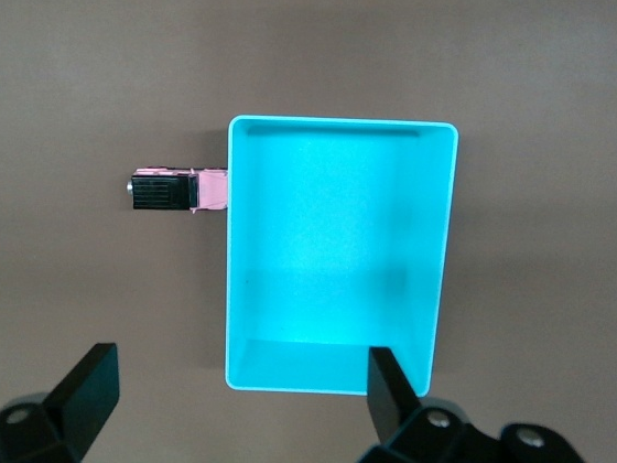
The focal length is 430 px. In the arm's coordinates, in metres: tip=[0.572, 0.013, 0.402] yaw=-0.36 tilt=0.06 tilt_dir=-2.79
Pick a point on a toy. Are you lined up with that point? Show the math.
Toy: at (176, 193)
Spot straight below the gripper: (277, 198)
Error right in the image: about -0.122 m
Error up in the image: about 0.014 m
Image right, in the arm's axes = (cos(yaw), sin(yaw)) = (cos(-0.36), sin(-0.36)) = (0.936, -0.352)
Image up, in the arm's axes = (-sin(yaw), cos(yaw)) = (0.352, 0.936)
Move = error right * image right + error up * image up = -0.122 * (0.936, -0.352) + 0.014 * (0.352, 0.936) = (-0.109, 0.056) m
Goal = tip + move = (0.572, 0.013) + (-0.109, 0.056) = (0.463, 0.069) m
Distance to move = sqrt((-0.109)^2 + 0.056^2) = 0.123 m
Lined up (within 0.02 m)? 0.123 >= 0.02, so no
